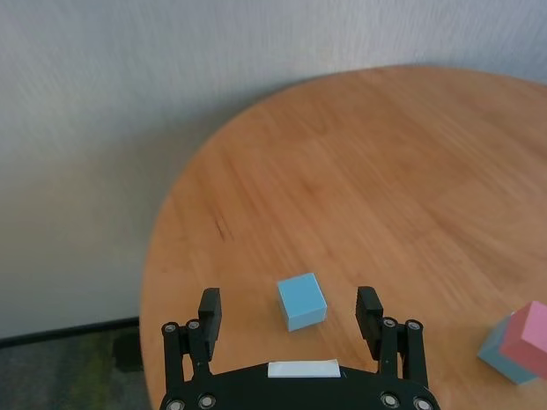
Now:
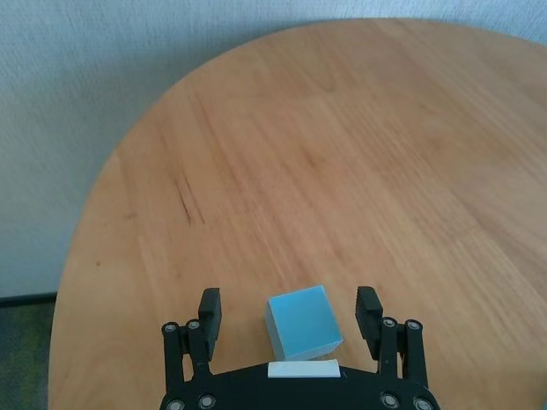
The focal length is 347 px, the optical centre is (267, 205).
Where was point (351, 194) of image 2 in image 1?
[339, 210]
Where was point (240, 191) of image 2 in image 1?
[257, 215]
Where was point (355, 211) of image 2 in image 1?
[342, 223]
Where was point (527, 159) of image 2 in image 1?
[481, 172]
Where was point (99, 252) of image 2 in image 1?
[164, 264]
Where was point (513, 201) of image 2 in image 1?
[467, 206]
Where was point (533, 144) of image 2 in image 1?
[487, 159]
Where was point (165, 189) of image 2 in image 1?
[205, 218]
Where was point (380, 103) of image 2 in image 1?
[362, 139]
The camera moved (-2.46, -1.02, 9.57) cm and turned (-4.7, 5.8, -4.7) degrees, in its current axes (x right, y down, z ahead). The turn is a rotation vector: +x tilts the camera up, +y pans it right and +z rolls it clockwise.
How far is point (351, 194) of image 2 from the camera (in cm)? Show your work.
Same point in image 1: (339, 210)
Lens distortion: small
With the camera's turn undone = (339, 210) rotated by (4.7, -5.8, 4.7) degrees = (304, 186)
Shift in x = 304 - 351 = -47 px
Pixels from centre = 304 - 267 = 37 px
Depth = (focal length * move right - pixels from centre * move ahead) / shift = (347 * (-2.46) - 37 * 9.57) / (-47) = (-853.62 - 354.09) / (-47) = -1207.71 / (-47) = 25.7 cm
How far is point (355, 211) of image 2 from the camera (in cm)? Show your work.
Same point in image 1: (342, 223)
Lens distortion: small
With the camera's turn undone = (342, 223) rotated by (4.7, -5.8, 4.7) degrees = (305, 199)
Shift in x = 305 - 355 = -50 px
Pixels from centre = 305 - 267 = 38 px
Depth = (focal length * move right - pixels from centre * move ahead) / shift = (347 * (-2.46) - 38 * 9.57) / (-50) = (-853.62 - 363.66) / (-50) = -1217.28 / (-50) = 24.3 cm
